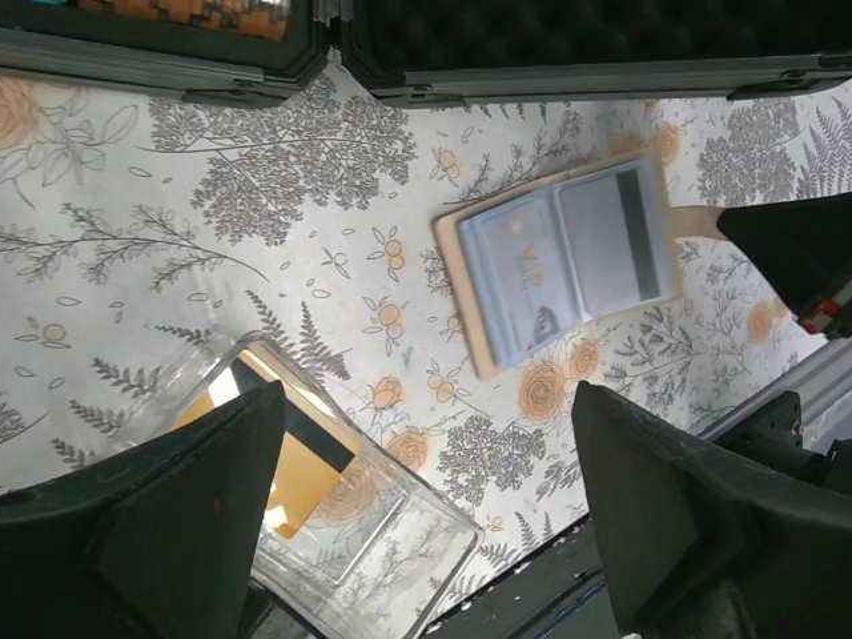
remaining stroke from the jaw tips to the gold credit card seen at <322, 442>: 65 mm
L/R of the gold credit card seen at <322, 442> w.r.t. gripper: left
